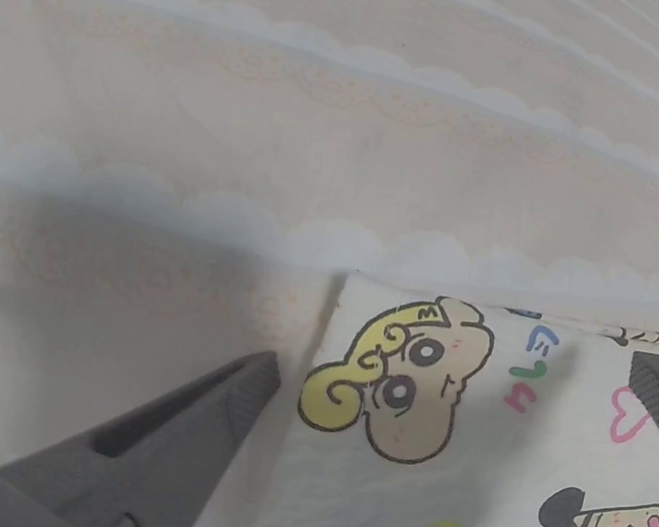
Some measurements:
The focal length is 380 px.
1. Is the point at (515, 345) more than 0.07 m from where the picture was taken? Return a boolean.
true
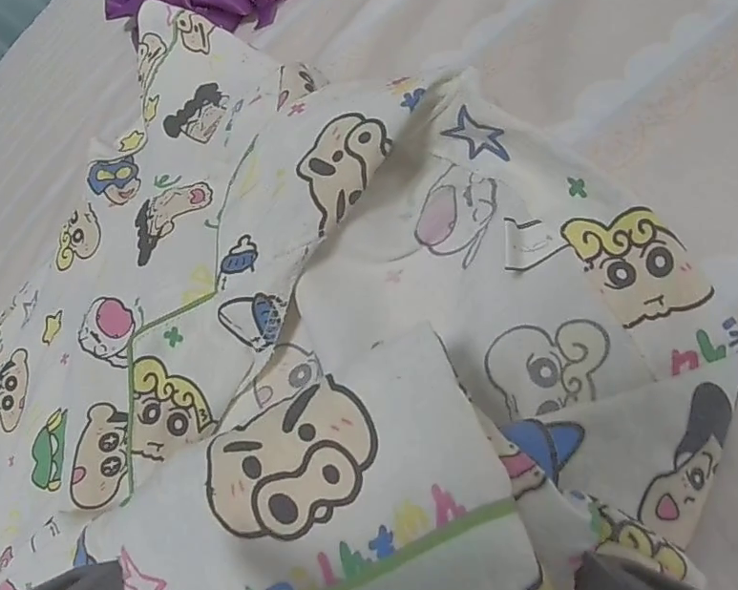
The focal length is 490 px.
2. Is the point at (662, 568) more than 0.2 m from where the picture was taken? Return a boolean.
false
